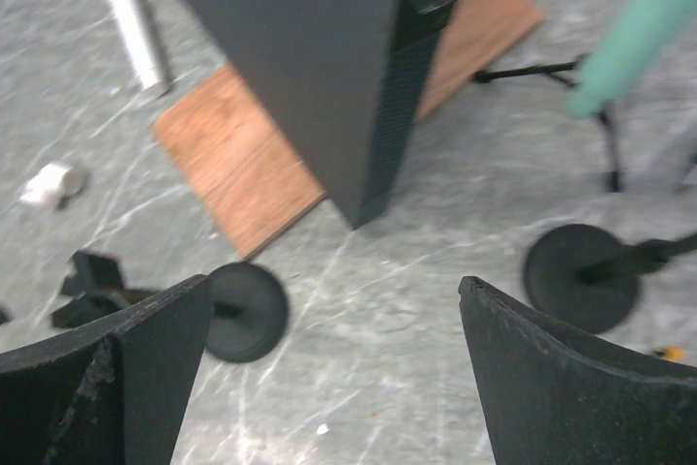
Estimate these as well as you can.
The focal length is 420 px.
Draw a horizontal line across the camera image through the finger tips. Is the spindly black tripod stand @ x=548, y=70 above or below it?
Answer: Above
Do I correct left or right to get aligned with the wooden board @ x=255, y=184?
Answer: Left
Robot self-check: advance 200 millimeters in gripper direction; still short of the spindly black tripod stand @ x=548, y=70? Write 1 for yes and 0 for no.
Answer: 1
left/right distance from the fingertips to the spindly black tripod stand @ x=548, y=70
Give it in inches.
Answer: 8.6 inches to the right
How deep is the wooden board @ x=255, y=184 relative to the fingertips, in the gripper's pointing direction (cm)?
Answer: About 26.9 centimeters
